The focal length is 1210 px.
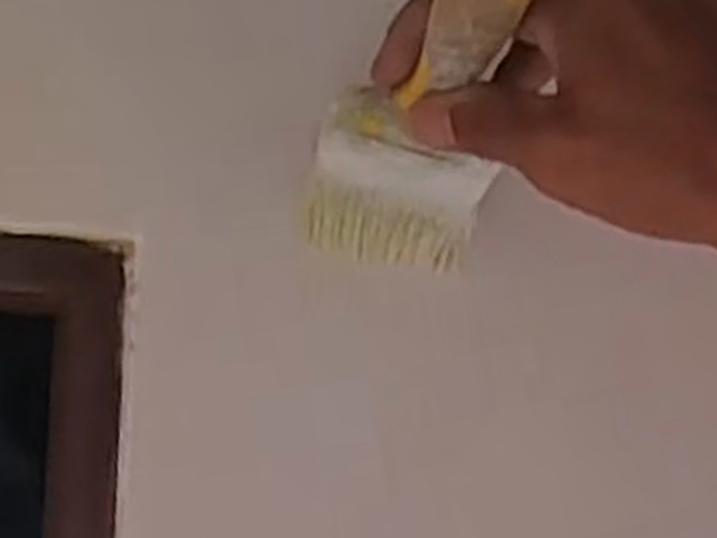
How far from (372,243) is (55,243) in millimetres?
119

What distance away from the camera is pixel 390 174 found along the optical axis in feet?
1.449

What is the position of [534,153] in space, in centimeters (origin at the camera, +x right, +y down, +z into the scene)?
(5.1, -3.3, 35.5)

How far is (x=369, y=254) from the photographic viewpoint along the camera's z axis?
0.473m

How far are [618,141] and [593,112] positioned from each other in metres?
0.010

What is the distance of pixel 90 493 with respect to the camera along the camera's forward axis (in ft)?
1.475

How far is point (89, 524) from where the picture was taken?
44.8 centimetres

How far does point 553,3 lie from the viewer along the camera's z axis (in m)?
0.335

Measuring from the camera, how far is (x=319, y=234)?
470 millimetres

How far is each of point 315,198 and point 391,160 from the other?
1.64 inches

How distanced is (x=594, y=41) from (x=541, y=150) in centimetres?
3.6

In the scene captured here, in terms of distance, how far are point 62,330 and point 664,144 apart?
0.241 metres

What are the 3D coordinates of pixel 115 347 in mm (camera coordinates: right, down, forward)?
(-91, 30, 457)

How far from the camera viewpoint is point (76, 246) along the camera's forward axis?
458 mm

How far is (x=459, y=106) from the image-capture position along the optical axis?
0.380 metres

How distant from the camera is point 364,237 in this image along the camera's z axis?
0.468 metres

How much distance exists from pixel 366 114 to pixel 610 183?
100 mm

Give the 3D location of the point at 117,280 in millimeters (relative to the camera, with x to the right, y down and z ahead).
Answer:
(-90, 4, 456)
